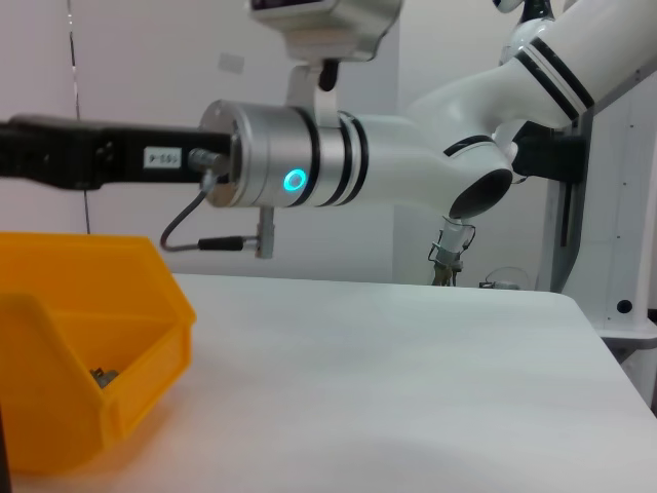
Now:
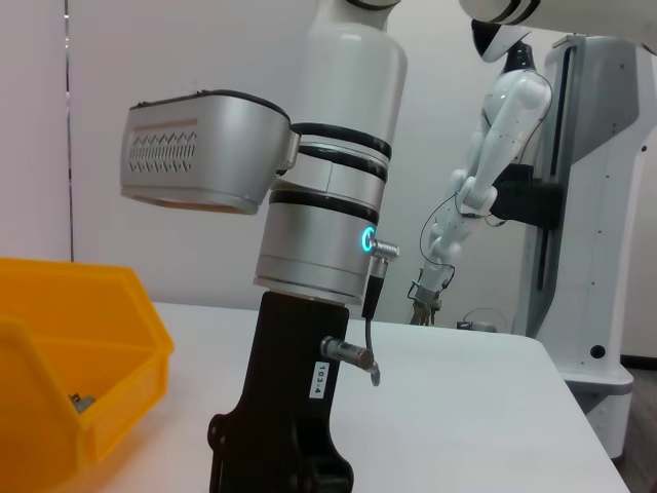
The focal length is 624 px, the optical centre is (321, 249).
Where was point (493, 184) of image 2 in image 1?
[513, 139]
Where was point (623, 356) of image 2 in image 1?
[650, 311]
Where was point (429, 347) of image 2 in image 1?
[457, 308]
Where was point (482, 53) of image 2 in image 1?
[498, 4]
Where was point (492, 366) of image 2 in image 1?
[523, 324]
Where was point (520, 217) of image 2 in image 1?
[542, 172]
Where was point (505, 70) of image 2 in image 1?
[522, 20]
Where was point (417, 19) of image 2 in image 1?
out of view
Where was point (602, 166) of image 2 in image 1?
[626, 116]
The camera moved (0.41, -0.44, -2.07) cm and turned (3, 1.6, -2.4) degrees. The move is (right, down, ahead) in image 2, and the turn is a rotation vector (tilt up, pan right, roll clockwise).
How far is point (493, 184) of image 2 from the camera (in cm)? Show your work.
Same point in image 1: (513, 139)
Lens distortion: small
Corrected for the turn = (513, 139) rotated by (-3, -1.6, 2.4) degrees = (496, 181)
Parallax in x = 496 − 493 = 3 px, too small to triangulate
Estimated depth ≈ 192.1 cm
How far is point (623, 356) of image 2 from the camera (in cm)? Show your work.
Same point in image 1: (650, 311)
Lens distortion: small
Corrected for the turn = (650, 311) rotated by (-3, -1.6, 2.4) degrees = (627, 356)
Parallax in x = 627 − 623 = 4 px, too small to triangulate
Estimated depth ≈ 285.1 cm
